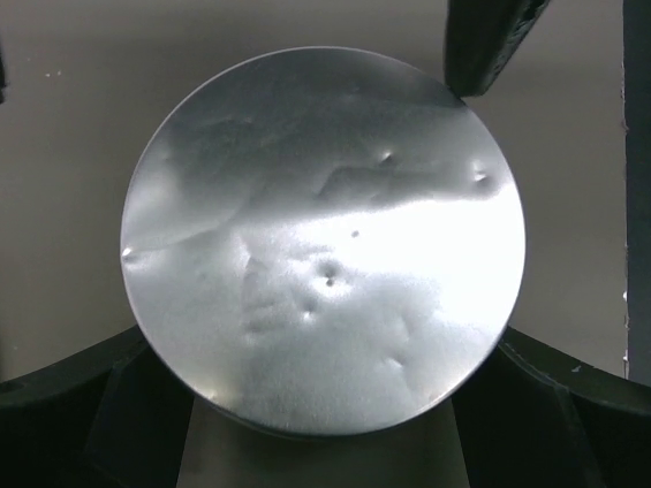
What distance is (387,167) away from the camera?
0.09 metres

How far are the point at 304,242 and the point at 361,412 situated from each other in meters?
0.03

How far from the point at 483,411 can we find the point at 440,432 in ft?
0.16

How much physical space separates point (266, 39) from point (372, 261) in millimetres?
144

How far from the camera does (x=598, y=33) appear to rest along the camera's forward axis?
18.2 cm

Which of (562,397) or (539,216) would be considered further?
(539,216)

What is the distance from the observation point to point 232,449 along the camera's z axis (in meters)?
0.14

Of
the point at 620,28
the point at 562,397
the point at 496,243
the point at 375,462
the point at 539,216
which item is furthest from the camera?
the point at 620,28

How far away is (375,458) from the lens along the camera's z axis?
140 mm

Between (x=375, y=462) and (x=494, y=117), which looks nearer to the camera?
(x=375, y=462)

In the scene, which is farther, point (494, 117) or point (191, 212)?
point (494, 117)

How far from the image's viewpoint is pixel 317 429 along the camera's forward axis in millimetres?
81

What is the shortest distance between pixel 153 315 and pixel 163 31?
0.534ft

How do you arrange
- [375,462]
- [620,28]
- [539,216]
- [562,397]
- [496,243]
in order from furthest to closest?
[620,28]
[539,216]
[375,462]
[496,243]
[562,397]

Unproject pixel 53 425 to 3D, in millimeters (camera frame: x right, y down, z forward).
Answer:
(-37, 25, 60)

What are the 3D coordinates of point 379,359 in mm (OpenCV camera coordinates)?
(10, 22, 84)

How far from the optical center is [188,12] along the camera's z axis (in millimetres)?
202

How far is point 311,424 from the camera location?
0.266 ft

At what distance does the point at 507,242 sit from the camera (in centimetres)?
9.0

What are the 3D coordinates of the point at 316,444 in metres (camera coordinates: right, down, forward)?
(-0.003, 0.064, 0.142)

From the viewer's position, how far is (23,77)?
0.651 ft

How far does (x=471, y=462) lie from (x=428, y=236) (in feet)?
0.19

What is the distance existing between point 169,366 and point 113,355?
1.7 cm
